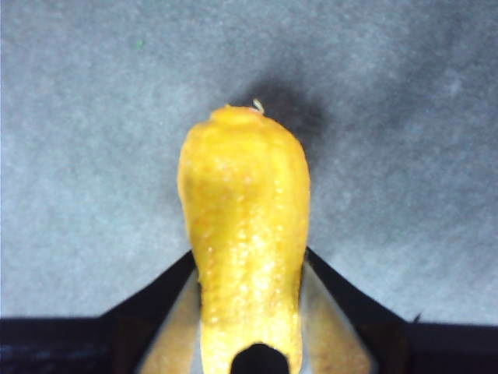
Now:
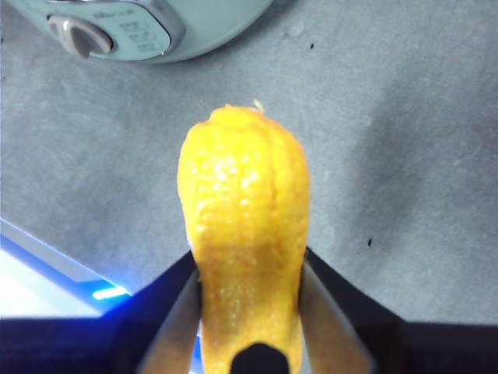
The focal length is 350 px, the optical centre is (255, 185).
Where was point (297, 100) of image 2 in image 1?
[292, 22]
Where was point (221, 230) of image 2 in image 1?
moved
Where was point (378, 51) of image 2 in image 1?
out of view
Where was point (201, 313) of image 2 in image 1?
moved
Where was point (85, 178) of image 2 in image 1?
out of view
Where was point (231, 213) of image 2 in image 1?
moved
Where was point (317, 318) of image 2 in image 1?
on the gripper
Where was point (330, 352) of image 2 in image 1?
on the gripper
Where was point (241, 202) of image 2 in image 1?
moved
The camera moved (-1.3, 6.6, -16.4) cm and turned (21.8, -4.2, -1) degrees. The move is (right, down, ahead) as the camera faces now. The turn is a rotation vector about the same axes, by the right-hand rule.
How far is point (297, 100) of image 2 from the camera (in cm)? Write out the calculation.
Match in image 1: (292, 22)
Lens distortion: small
Corrected for the turn = (292, 22) rotated by (-21.8, 4.2, 1) degrees = (315, 166)
Shift in y = 166 - 100 = 66 px
Pixels from centre = 166 - 185 = -19 px
Depth = (focal length · move down - pixels from centre · move ahead) / shift = (350 · 6.6 - (-19) · (-16.4)) / 66 = (2310 - 311.6) / 66 = 1998.4 / 66 = 30.3 cm
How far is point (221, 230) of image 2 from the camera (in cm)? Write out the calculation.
Match in image 1: it moved, so can't triangulate
Depth by eye ≈ 10.0 cm
